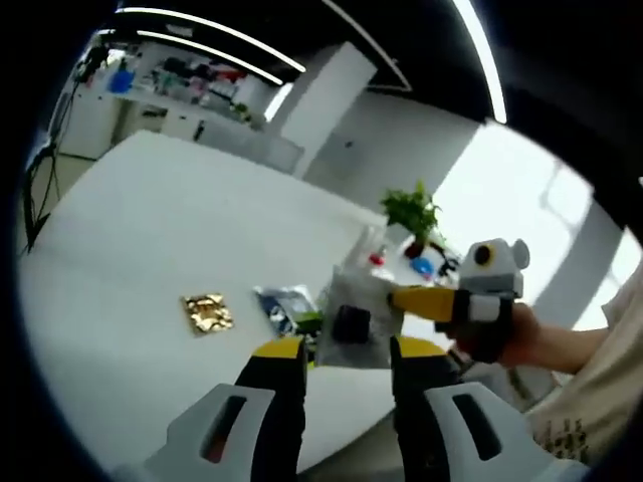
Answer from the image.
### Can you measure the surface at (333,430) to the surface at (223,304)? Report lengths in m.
approx 0.226 meters

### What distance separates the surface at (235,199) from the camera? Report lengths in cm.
55.2 centimeters.

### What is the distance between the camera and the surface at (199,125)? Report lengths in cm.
144.8 centimeters.

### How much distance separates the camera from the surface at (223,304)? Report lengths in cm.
It's 26.5 centimeters away.

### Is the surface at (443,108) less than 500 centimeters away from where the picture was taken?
Yes.

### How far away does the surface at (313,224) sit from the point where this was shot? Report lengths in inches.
That's 29.5 inches.

